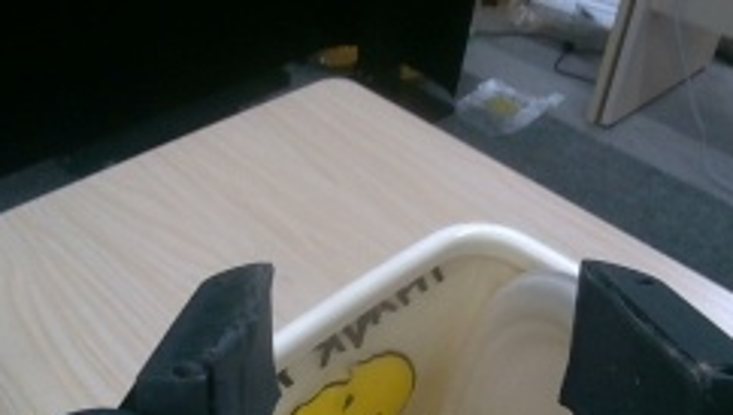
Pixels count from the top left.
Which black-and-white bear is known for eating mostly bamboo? The giant panda is known for eating mostly bamboo.
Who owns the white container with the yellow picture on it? Can't tell from the photo.
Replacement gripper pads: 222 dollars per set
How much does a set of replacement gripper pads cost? A set of replacement gripper pads costs 222 dollars.
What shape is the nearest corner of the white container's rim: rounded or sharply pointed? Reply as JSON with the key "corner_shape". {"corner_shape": "rounded"}
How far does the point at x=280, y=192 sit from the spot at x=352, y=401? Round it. 27 cm
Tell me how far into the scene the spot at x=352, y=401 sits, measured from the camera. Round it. 24 cm
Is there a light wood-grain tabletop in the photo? Yes, there is.
